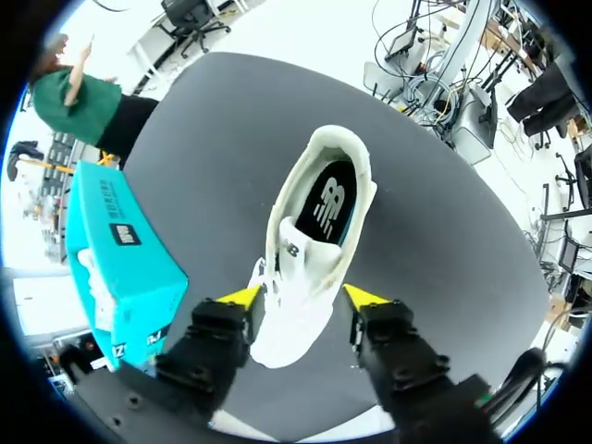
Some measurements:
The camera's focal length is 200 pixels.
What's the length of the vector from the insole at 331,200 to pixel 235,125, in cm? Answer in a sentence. The vector from the insole at 331,200 to pixel 235,125 has a length of 21.3cm.
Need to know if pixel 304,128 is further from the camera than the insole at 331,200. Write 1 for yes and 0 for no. 1
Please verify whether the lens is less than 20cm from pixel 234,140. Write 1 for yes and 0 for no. 0
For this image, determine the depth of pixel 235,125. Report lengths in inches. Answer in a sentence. From where the picture was taken, pixel 235,125 is about 11.2in away.
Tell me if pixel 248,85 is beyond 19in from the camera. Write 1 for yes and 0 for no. 0
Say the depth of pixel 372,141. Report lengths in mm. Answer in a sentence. The camera sees pixel 372,141 at a depth of 239mm.
